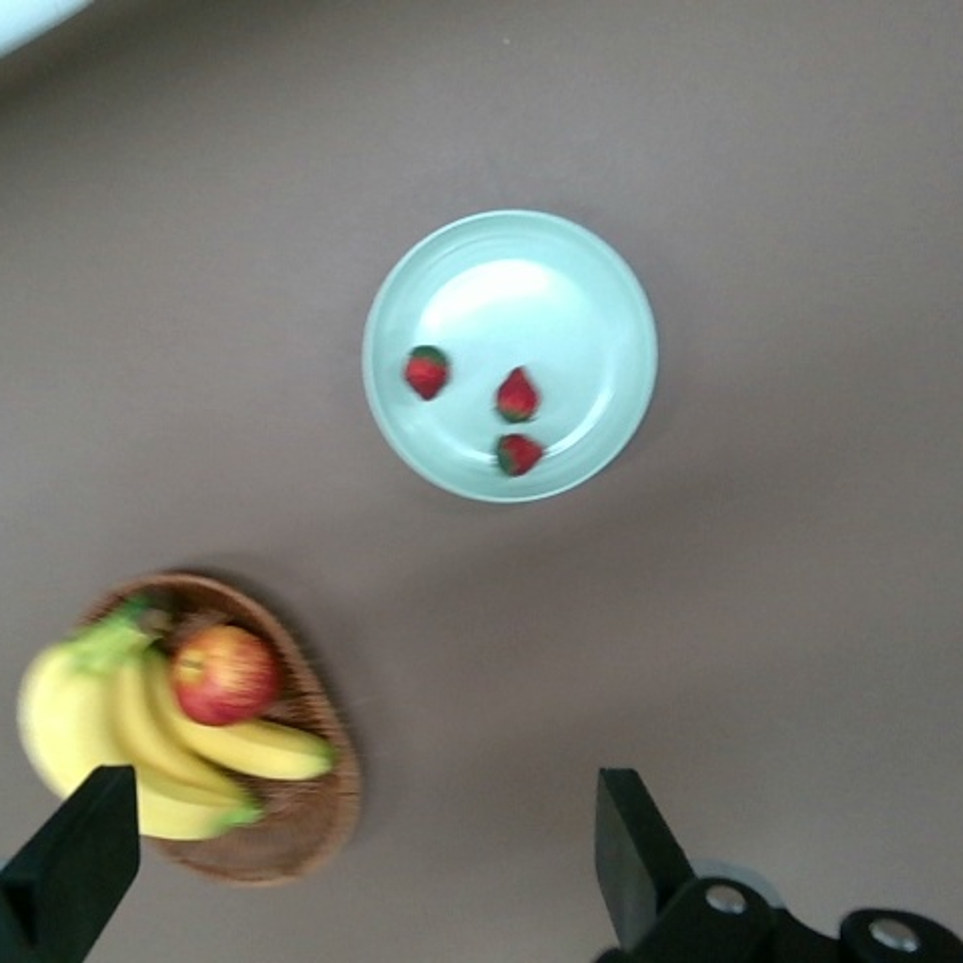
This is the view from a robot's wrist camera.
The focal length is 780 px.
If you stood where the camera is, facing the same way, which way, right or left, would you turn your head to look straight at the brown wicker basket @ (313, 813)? Left
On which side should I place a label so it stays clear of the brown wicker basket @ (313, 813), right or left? Right
